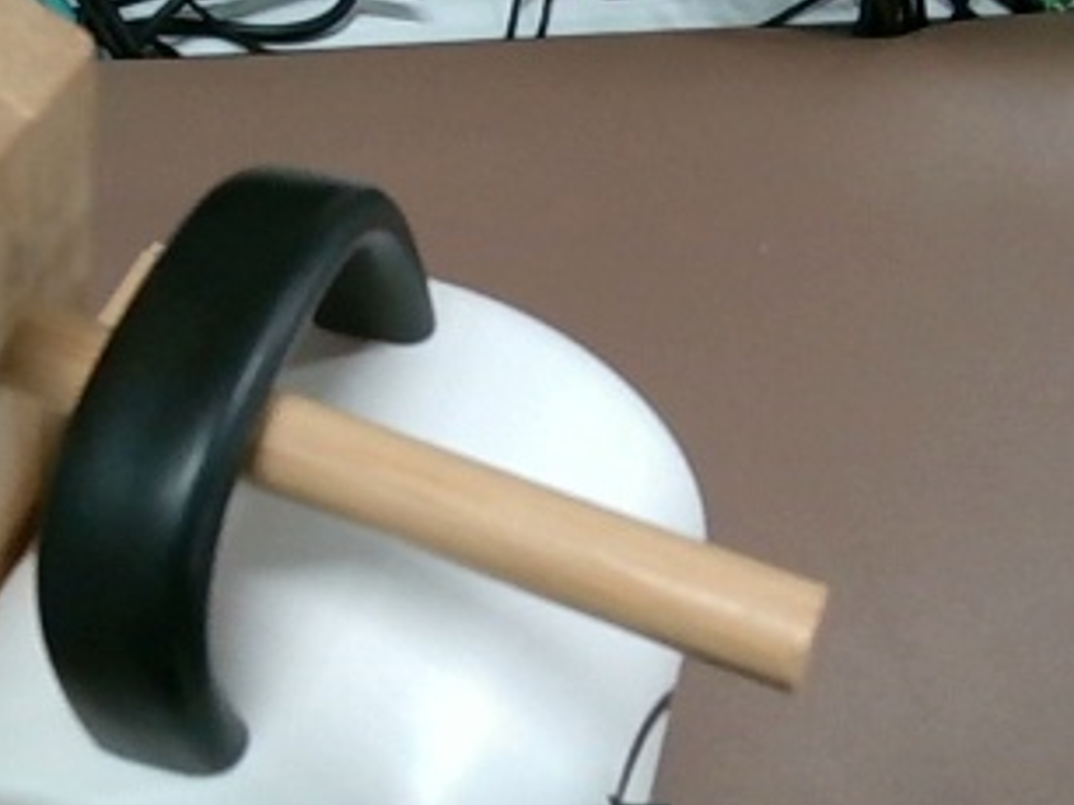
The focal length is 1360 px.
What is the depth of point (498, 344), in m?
0.162
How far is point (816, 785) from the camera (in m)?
0.474
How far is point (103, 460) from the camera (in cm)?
11.0
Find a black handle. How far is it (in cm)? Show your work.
Position in the image: (285, 250)
Endpoints: (91, 731), (338, 178)
Size in pixels = √((338 − 91)² + (731 − 178)²) = 606 px
Physical size ≈ 5.5 cm
Depth = focal length × physical size ÷ size in pixels = 1360 × 5.5 ÷ 606 = 12.3 cm
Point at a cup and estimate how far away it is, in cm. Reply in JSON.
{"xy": [449, 722], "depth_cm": 14.0}
